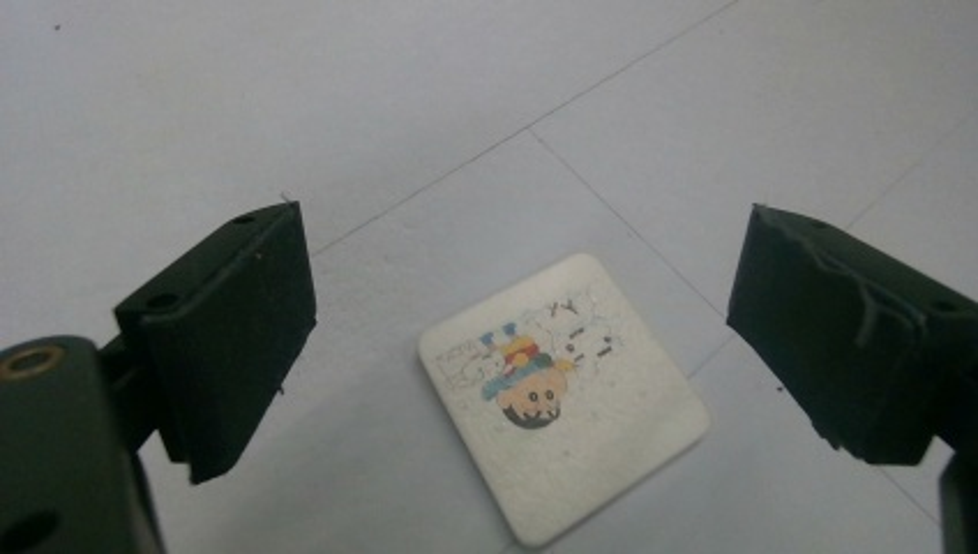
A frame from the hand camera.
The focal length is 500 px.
### gripper aperture needed for the small white cartoon card? In cm, please.
5.8 cm

### the depth at the small white cartoon card? In cm, please.
12.8 cm

